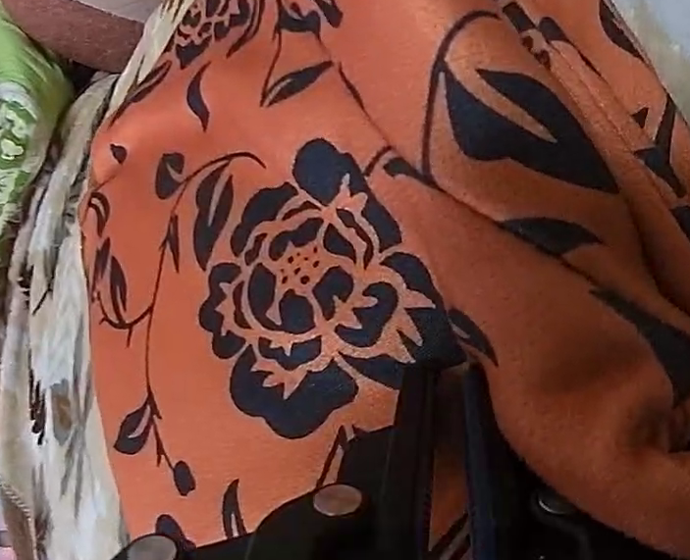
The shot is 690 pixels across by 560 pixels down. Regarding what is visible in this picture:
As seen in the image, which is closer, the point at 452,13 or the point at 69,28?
the point at 452,13

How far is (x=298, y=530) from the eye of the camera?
76 millimetres

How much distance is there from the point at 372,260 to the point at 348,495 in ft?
0.202

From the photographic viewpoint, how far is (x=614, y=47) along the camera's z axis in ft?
0.341

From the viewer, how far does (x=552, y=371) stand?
0.078 meters

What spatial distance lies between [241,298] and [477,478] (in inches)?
3.69

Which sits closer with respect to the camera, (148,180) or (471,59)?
(471,59)

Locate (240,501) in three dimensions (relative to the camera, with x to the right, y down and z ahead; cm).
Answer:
(-2.8, 5.8, 14.9)

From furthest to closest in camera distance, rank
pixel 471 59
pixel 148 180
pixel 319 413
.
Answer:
pixel 148 180 > pixel 319 413 > pixel 471 59

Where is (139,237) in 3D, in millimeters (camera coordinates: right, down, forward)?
(-74, -14, 206)

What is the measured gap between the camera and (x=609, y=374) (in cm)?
7.5

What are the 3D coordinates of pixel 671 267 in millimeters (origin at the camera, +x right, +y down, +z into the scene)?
(50, -1, 84)

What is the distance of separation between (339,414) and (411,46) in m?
0.080

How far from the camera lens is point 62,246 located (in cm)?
54.1

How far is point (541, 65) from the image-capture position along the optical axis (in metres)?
0.096

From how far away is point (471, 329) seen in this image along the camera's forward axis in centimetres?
8.9

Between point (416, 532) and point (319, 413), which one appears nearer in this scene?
point (416, 532)

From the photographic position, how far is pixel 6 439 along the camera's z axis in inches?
25.53

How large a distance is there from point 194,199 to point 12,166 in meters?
0.453

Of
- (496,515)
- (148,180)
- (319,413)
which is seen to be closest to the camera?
(496,515)

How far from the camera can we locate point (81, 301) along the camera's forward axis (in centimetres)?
48.3

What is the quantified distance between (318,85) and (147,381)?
110mm

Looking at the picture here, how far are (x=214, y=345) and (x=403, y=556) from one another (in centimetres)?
10.4
